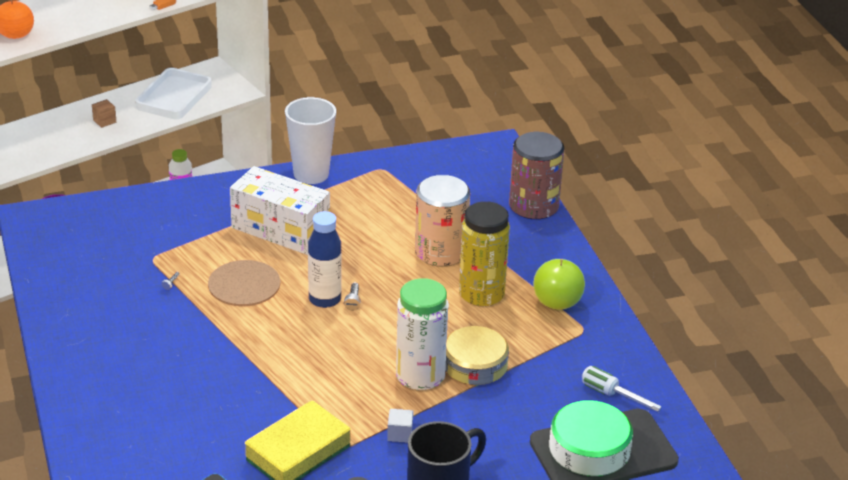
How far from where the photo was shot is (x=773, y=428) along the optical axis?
3058 millimetres

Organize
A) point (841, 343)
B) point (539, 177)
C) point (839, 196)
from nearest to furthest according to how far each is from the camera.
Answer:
point (539, 177) → point (841, 343) → point (839, 196)

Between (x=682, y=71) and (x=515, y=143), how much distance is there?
5.431 feet

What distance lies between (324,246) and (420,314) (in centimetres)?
21.3

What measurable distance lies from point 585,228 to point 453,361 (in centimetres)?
136.8

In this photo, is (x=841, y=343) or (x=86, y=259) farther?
(x=841, y=343)

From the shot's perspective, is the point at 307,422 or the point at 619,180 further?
the point at 619,180

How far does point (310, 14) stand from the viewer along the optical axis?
4.208 meters

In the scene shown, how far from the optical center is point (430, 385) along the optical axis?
86.39 inches

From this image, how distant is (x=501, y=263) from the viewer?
2305mm

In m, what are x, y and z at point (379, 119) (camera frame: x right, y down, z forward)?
(-0.099, -0.268, 3.836)

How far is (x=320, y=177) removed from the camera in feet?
8.428

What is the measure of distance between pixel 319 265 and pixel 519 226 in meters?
0.352

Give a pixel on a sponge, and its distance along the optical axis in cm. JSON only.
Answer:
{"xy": [298, 443], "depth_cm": 207.2}

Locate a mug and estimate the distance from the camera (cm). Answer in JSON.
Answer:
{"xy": [442, 451], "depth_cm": 206.7}

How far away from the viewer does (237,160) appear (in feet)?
11.883

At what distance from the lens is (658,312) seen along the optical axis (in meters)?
3.313

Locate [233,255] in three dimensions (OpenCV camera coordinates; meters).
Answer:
(-0.267, 0.022, 2.420)

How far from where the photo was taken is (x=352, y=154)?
2639 millimetres
